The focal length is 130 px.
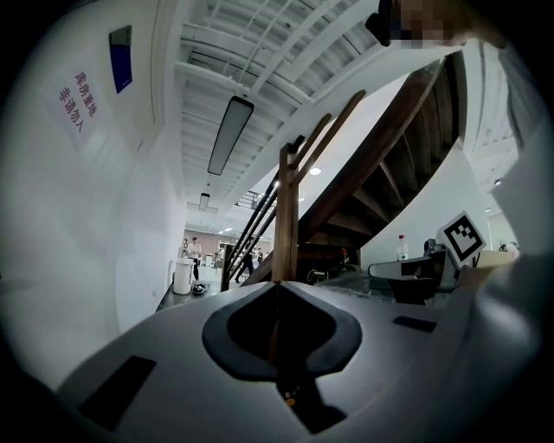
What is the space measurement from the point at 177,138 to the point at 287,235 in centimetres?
175.3

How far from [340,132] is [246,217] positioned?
15.389 feet

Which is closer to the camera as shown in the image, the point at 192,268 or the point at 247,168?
the point at 247,168

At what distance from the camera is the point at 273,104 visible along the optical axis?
3.493 ft

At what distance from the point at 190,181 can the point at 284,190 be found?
2.474 metres

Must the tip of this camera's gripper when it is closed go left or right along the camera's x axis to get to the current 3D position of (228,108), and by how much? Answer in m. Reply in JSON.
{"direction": "left", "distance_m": 0.363}

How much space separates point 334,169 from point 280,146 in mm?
794

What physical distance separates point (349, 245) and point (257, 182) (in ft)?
5.451

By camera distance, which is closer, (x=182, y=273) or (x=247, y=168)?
(x=247, y=168)

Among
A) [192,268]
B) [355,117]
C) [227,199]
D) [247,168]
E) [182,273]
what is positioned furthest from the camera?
[227,199]

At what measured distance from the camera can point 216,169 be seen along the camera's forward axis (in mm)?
1645

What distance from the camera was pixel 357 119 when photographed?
2.437 feet

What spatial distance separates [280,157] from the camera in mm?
1367

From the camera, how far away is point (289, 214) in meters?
1.115

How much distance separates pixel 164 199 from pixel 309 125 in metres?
2.007

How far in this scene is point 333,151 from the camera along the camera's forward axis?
3.032 ft

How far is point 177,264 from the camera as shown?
2.484 metres

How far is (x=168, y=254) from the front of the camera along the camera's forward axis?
7.315 feet

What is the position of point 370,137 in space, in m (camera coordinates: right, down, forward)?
(0.640, -0.550, 0.672)

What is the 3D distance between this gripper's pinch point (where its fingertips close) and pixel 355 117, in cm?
123.0

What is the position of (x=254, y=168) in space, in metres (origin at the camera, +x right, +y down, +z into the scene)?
(-0.322, -0.823, 2.011)

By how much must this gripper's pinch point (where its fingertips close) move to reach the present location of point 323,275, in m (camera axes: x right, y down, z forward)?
(0.502, 0.531, 1.139)

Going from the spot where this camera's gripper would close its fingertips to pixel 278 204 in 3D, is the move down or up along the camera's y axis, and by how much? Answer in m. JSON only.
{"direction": "up", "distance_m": 0.191}

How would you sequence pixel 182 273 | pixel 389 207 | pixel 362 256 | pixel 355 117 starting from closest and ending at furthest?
1. pixel 355 117
2. pixel 389 207
3. pixel 362 256
4. pixel 182 273

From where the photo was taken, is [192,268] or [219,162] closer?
[219,162]

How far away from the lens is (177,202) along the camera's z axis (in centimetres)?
242.0

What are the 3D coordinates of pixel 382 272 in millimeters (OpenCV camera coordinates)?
(178, 87, 171)
